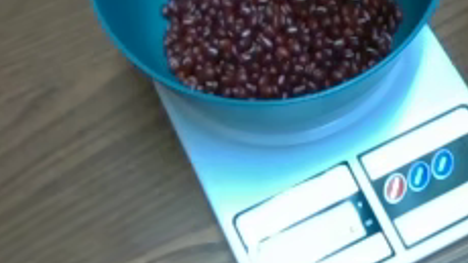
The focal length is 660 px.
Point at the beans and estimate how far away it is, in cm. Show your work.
Pixel: (283, 9)
Opposite edges: (163, 11), (399, 11)
Size in pixels = 399 - 163 = 236 px
Physical size ≈ 12.6 cm
Distance from the camera = focal length × physical size / size in pixels = 660 × 12.6 / 236 = 35.2 cm
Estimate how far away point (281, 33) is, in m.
0.332
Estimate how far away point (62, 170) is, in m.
0.377
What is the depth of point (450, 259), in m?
0.355
